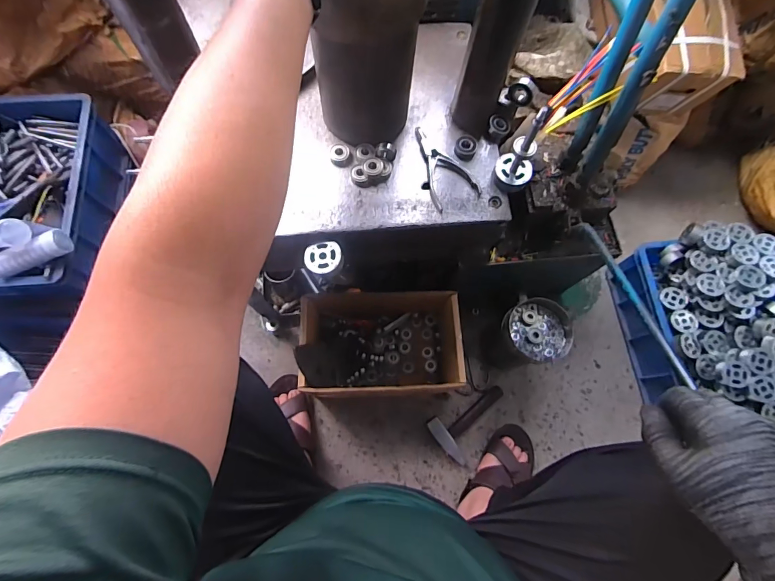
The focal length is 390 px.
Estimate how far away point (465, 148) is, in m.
0.589
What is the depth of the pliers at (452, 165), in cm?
58.3
